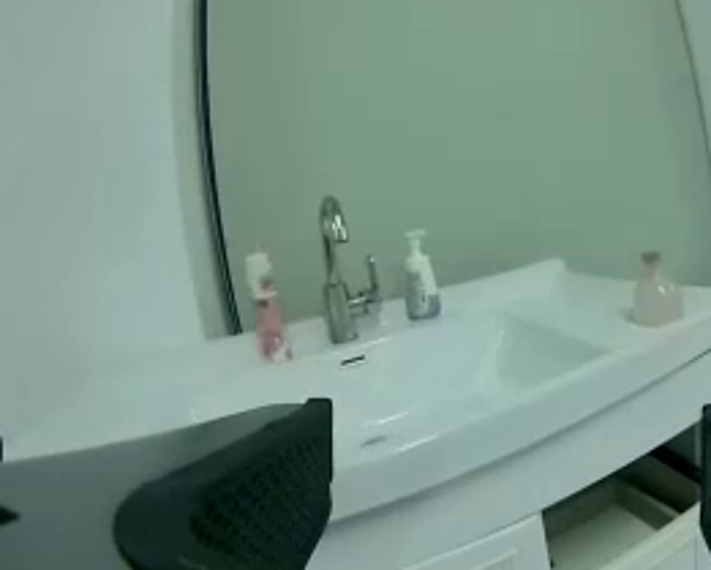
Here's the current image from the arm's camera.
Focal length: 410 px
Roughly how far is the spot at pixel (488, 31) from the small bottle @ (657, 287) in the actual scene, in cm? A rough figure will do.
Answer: About 85cm, straight-line.
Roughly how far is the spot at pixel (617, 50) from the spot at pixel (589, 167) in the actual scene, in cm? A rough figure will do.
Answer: About 43cm, straight-line.
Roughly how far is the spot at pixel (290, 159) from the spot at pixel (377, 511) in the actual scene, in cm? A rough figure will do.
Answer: About 78cm, straight-line.
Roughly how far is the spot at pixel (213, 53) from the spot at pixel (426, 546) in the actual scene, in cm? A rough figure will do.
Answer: About 105cm, straight-line.
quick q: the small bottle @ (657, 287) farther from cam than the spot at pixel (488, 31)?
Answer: Nope
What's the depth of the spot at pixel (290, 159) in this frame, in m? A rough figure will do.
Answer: That's 0.96m.
